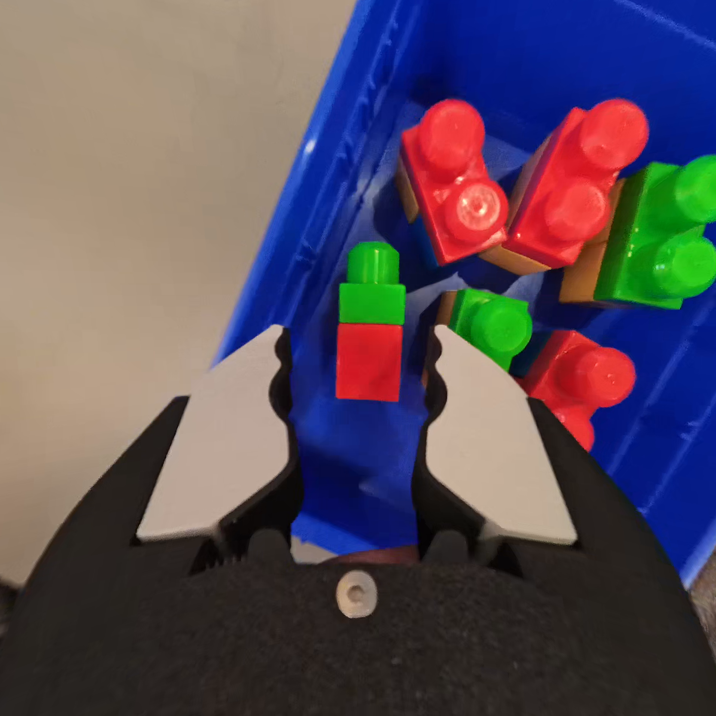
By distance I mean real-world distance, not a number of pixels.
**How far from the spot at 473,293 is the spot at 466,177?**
It comes to 5.3 cm.

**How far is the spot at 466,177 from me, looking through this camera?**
Depth: 15.7 cm.

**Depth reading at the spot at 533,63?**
It's about 17.1 cm away.

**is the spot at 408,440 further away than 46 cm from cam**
no

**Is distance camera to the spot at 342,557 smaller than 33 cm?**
yes

